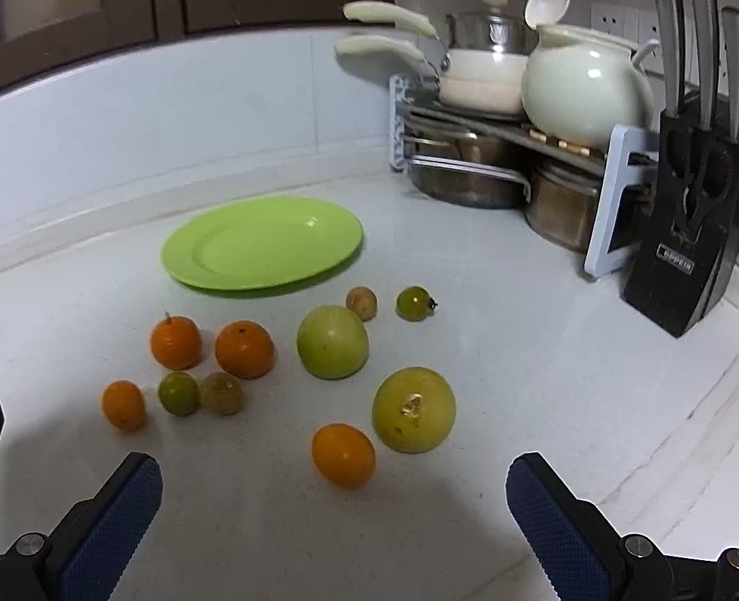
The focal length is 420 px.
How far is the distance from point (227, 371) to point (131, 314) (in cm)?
15.1

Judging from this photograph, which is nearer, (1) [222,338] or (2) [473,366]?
(1) [222,338]

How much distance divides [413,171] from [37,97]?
553 millimetres

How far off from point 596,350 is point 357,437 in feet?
0.744

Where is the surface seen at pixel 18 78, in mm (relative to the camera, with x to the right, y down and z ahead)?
(-496, -340, 384)

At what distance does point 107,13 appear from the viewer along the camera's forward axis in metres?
0.411

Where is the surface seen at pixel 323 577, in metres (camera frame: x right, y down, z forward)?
(-0.020, 0.134, 0.171)

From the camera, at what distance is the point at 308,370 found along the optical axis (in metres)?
0.284

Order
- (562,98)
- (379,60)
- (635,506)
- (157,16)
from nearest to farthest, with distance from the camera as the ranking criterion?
(635,506) < (562,98) < (157,16) < (379,60)

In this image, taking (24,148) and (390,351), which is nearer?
(390,351)

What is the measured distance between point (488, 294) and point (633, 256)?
0.218 metres

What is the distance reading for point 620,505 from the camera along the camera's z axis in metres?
0.198

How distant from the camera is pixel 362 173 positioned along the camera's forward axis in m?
0.667

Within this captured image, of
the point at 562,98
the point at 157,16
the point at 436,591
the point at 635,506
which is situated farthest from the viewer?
the point at 157,16

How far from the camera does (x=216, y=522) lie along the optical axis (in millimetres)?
192

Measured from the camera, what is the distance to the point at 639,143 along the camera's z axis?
323 mm

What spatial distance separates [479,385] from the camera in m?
0.285

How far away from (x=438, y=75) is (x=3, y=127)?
2.005 ft

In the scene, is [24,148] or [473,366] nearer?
[473,366]

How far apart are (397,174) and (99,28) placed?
20.98 inches

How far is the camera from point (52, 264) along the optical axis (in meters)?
0.446

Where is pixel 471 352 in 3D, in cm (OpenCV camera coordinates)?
(7.9, 3.9, 31.4)

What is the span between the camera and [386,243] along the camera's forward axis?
462mm
